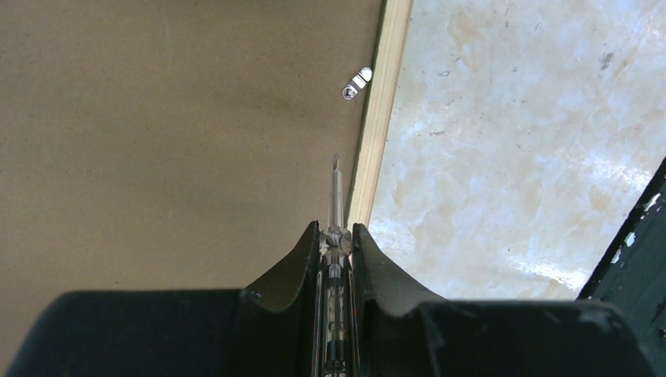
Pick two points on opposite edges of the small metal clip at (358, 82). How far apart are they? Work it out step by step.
Physical span ≈ 2.4 cm
Opposite edges: (344, 98), (371, 68)
Span in the image = √((371 − 344)² + (98 − 68)²) = 40 px
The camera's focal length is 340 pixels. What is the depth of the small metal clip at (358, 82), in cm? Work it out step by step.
Depth = focal length × physical span ÷ span in the image = 340 × 2.4 ÷ 40 = 20.4 cm
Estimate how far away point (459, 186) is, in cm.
24.8
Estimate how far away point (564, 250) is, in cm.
26.9
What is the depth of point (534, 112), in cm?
23.1
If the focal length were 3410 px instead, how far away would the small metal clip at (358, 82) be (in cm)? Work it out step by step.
Depth = focal length × physical span ÷ span in the image = 3410 × 2.4 ÷ 40 = 204.6 cm
